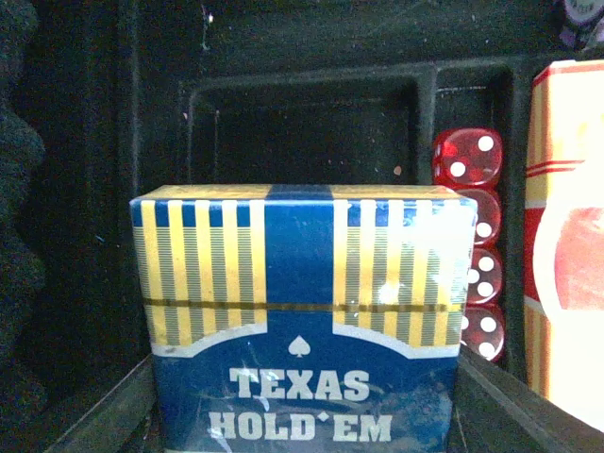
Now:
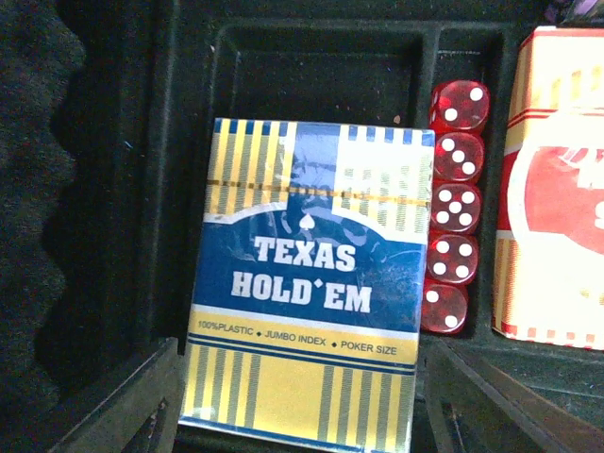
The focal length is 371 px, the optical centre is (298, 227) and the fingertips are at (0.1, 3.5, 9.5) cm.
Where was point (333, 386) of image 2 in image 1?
out of view
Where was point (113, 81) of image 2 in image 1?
[77, 172]
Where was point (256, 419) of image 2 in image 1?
out of view
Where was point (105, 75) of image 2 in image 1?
[68, 166]
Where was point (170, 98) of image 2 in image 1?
[138, 183]
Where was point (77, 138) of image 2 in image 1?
[46, 237]
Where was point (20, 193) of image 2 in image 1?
out of view
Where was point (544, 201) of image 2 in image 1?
[577, 273]
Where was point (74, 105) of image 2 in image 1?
[39, 201]
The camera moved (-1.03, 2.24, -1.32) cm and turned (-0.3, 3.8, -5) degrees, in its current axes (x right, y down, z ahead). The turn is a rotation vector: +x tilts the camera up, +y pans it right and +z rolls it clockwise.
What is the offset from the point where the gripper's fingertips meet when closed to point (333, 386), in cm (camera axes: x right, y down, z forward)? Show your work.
Same point in image 1: out of view, so can't triangulate
Estimated depth ≈ 10.1 cm
Right of the camera = (x − centre x) × depth ÷ focal length = (333 − 298) × 10.1 ÷ 371 = 1.0 cm
Down from the camera = (y − centre y) × depth ÷ focal length = (386 − 227) × 10.1 ÷ 371 = 4.3 cm
From the fingertips = (right, down, depth) − fingertips = (1.0, 4.3, 10.1) − (0.1, 3.5, 9.5) = (0.9, 0.8, 0.6) cm
Between the fingers? maybe
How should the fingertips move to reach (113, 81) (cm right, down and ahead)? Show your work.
Same point in image 1: (77, 172)
Lens distortion: small
With the camera's turn undone = (77, 172) rotated by (0.3, -3.8, 5) degrees = (48, 147)
Shift in y = 147 − 81 = 66 px
Pixels from centre = 147 − 227 = -80 px
Depth = (focal length × move down − pixels from centre × move ahead) ÷ shift = (371 × 2.24 − (-80) × (-1.32)) ÷ 66 = (831.04 − 105.6) ÷ 66 = 725.44 ÷ 66 = 11.0 cm
Right of the camera = (x − centre x) × depth ÷ focal length = (113 − 298) × 11.0 ÷ 371 = -5.5 cm
Down from the camera = (y − centre y) × depth ÷ focal length = (81 − 227) × 11.0 ÷ 371 = -4.3 cm
From the fingertips = (right, down, depth) − fingertips = (-5.5, -4.3, 11.0) − (0.1, 3.5, 9.5) = (-5.6, -7.8, 1.5) cm
Between the fingers? no
